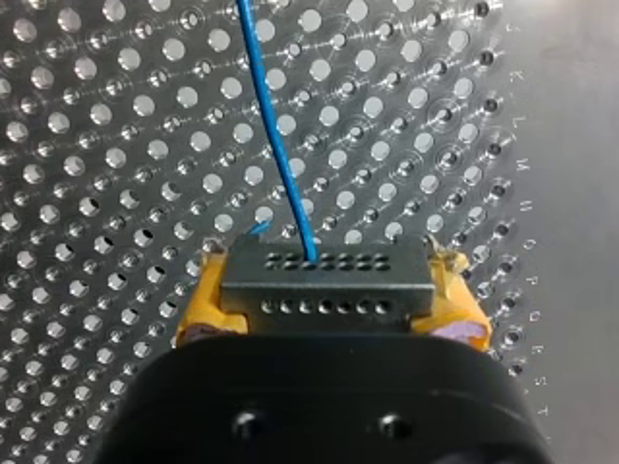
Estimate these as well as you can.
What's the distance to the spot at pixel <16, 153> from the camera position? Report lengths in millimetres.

roughly 273 mm

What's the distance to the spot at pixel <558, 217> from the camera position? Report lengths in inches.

roughly 10.8 in

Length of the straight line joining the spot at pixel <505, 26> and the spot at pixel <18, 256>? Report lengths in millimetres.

roughly 253 mm

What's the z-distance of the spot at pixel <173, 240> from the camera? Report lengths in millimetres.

roughly 286 mm

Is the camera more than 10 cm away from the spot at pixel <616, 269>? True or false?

true

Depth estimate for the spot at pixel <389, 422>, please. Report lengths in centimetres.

roughly 7.6 cm

